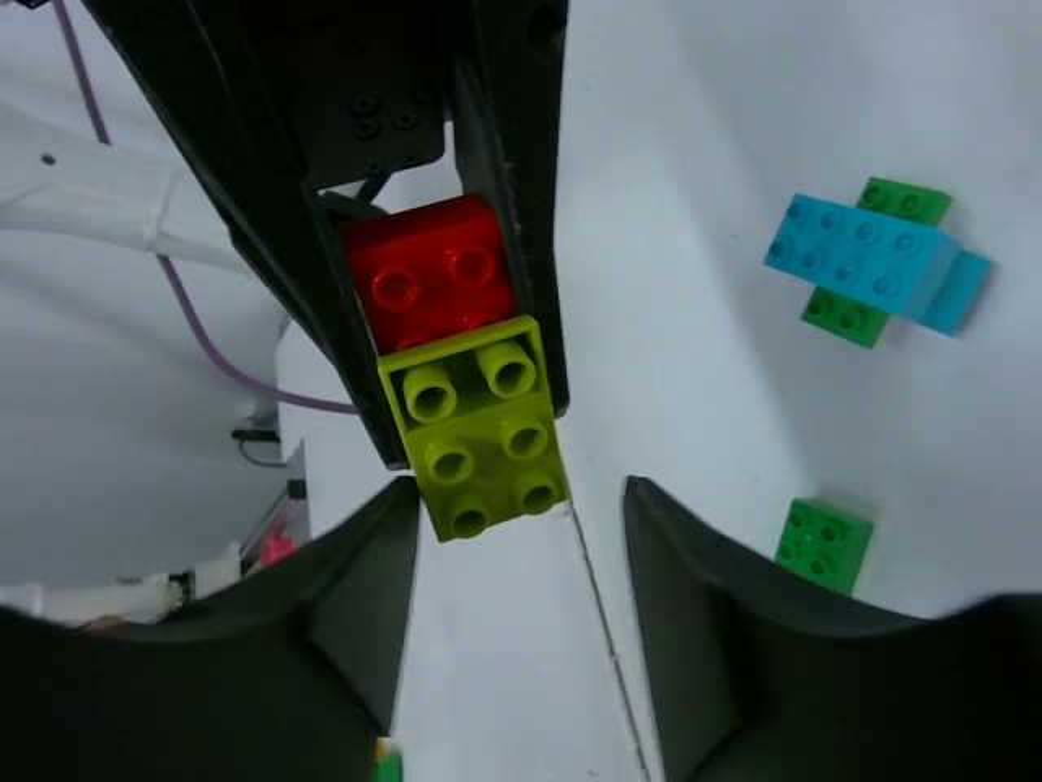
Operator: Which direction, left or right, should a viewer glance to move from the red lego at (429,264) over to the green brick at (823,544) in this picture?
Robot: Right
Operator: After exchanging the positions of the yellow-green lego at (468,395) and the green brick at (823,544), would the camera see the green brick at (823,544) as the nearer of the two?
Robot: Yes
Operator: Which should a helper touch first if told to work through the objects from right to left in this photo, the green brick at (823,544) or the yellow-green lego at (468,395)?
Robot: The green brick
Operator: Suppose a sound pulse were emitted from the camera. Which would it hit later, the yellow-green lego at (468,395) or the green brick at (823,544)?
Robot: The green brick
